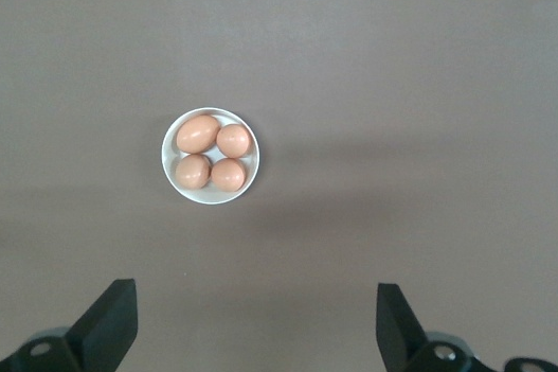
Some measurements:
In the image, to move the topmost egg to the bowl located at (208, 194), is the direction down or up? down
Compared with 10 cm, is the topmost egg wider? no
